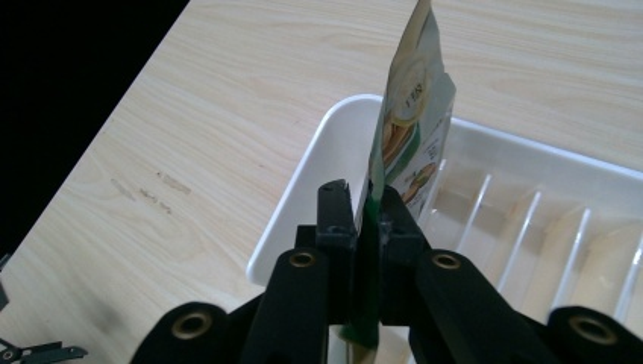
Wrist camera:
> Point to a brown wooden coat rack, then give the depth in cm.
Not in this picture
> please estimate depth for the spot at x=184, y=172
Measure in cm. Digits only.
32.8
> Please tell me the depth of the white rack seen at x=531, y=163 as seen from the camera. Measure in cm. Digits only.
16.2
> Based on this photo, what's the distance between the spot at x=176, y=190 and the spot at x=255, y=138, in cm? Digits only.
9.5
